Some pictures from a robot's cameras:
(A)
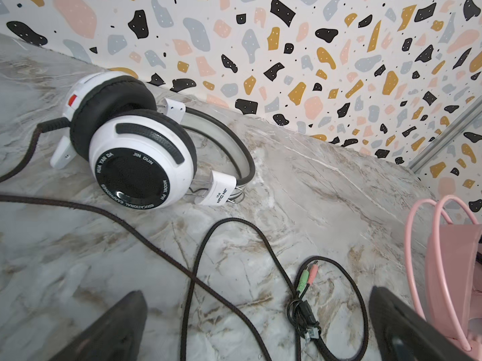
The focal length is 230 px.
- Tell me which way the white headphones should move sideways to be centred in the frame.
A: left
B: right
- B
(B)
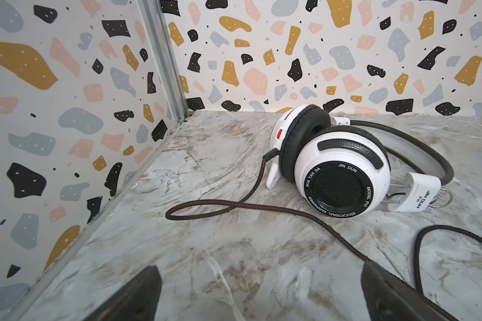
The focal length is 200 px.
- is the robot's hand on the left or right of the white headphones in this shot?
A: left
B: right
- A
